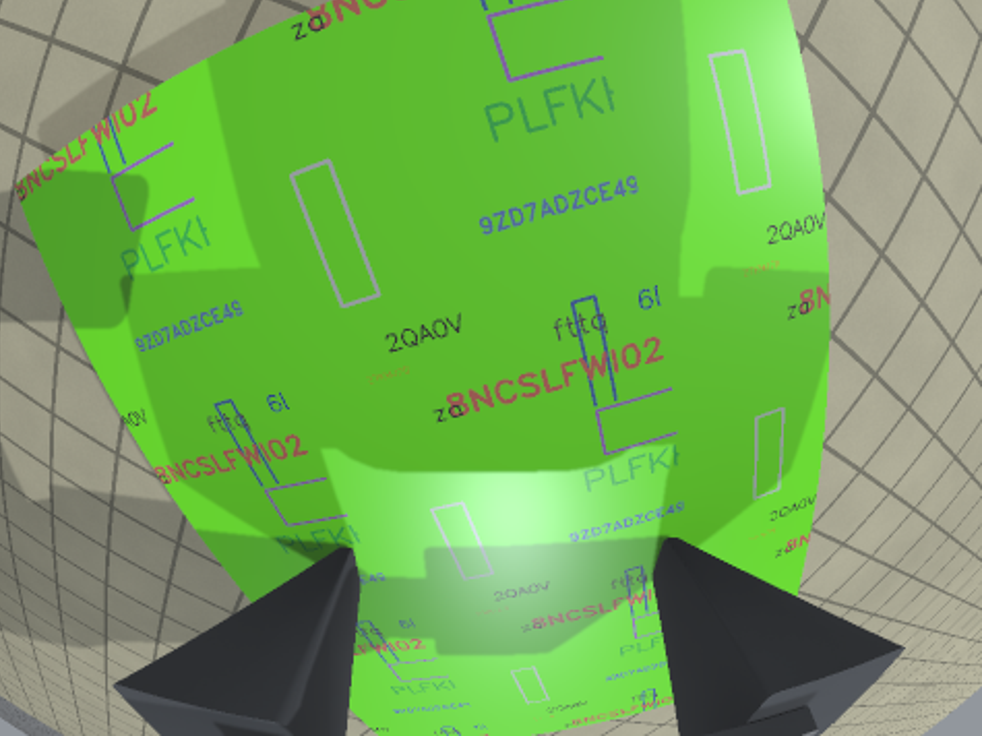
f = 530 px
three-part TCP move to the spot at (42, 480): Left 13.9 cm; up 0.1 cm; forward 1.4 cm
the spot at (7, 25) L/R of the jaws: Left
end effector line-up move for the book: Left 0.9 cm; up 6.0 cm
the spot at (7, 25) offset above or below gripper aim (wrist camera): Up 12.5 cm
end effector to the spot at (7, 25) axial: 1.7 cm
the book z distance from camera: 8.6 cm
